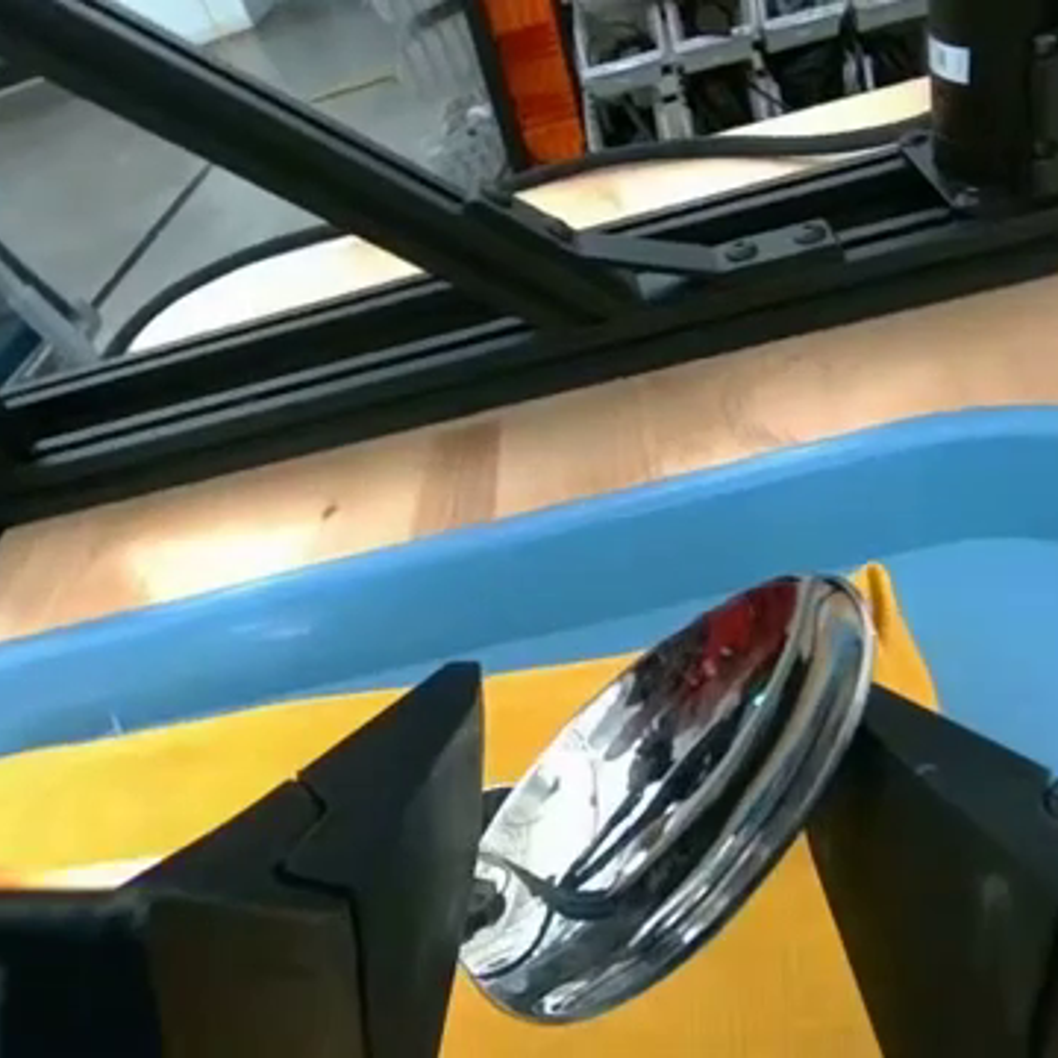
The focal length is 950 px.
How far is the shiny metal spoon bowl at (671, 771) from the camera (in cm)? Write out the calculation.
Real size ≈ 5.2 cm
Opposite edges: (488, 998), (853, 592)
Size in the image = √((853 - 488)² + (998 - 592)²) = 546 px
Depth = focal length · real size / size in the image = 950 · 5.2 / 546 = 9.0 cm
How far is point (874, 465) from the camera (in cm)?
20.0
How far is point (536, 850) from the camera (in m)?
0.09
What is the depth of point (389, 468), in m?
0.29
